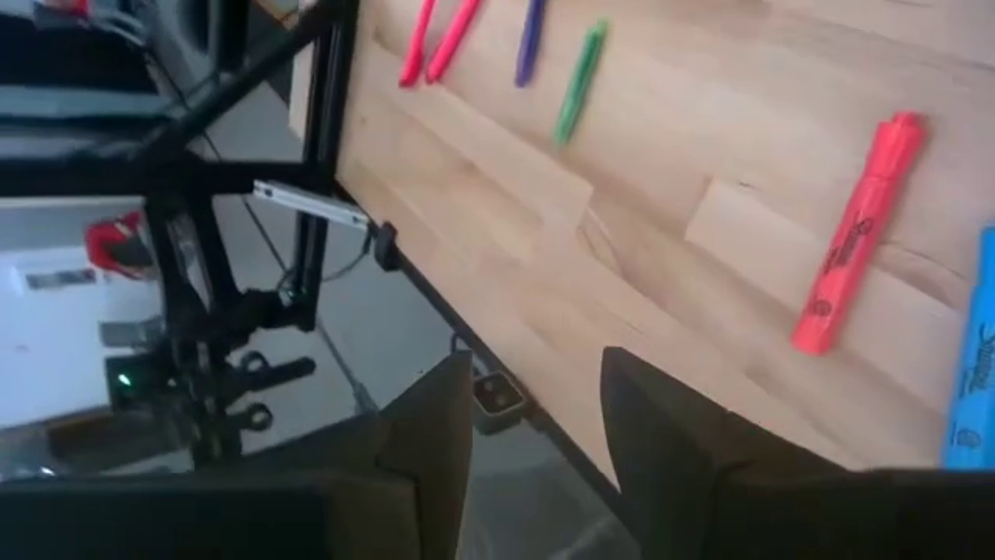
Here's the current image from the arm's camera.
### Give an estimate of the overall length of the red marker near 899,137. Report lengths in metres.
0.120

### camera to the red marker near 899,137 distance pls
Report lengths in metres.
0.224

